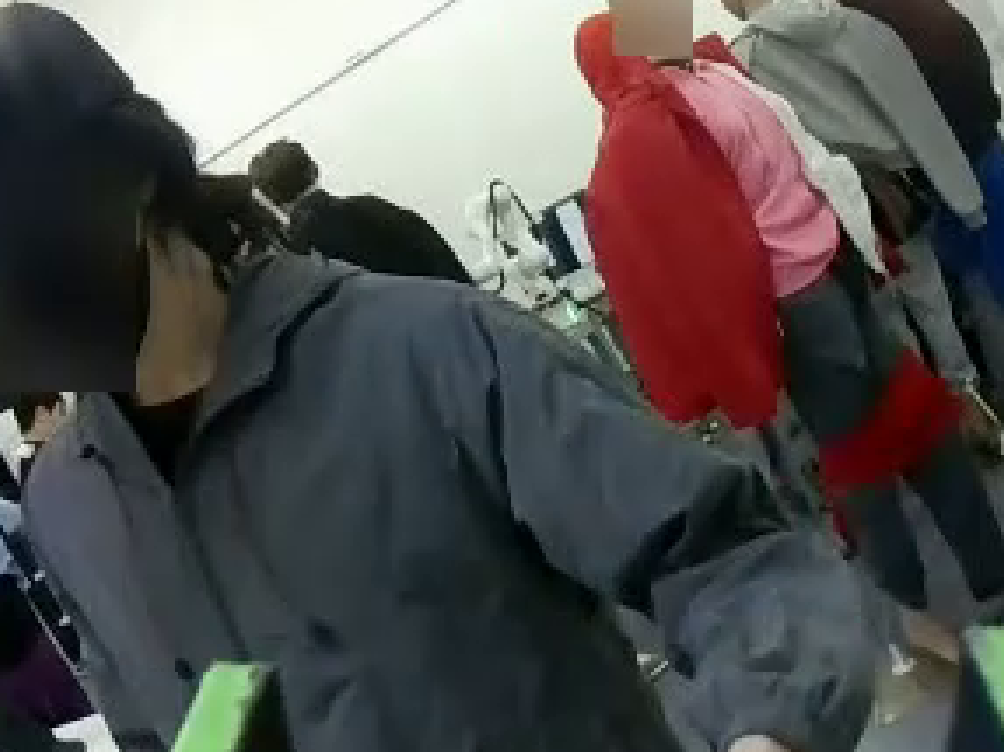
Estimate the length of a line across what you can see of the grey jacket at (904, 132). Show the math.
True size ≈ 74.3 cm
Edge pixels: (769, 4), (982, 206)
Size in the image = √((982 - 769)² + (206 - 4)²) = 294 px
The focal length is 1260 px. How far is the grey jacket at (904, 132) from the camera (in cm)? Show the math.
Depth = focal length · true size / size in the image = 1260 · 74.3 / 294 = 318.4 cm
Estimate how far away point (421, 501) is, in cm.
75.1
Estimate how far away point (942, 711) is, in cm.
239.6
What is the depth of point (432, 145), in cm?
483.8
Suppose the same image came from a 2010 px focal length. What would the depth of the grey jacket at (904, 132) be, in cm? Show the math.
Depth = focal length · true size / size in the image = 2010 · 74.3 / 294 = 508.0 cm
